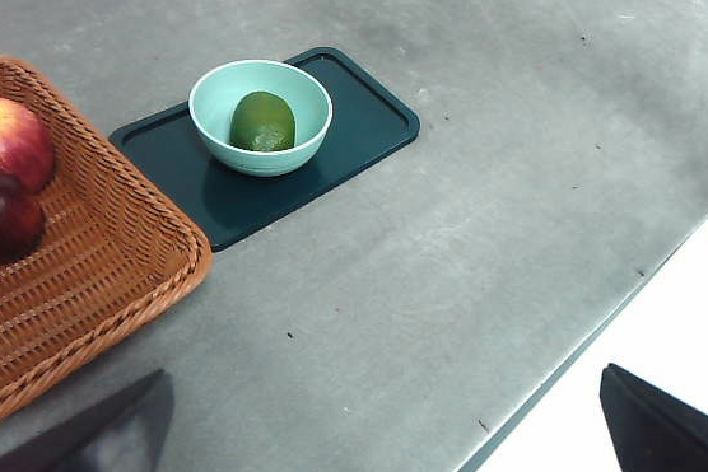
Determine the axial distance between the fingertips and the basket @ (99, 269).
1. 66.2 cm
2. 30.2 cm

2.

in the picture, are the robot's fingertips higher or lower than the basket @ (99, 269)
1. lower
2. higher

1.

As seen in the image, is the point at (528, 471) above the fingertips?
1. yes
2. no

2.

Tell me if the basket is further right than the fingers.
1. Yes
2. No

2.

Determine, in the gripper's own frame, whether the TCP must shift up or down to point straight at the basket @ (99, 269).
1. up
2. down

2.

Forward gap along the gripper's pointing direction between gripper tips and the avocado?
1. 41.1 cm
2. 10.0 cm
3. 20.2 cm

1.

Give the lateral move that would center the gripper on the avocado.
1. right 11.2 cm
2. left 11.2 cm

2.

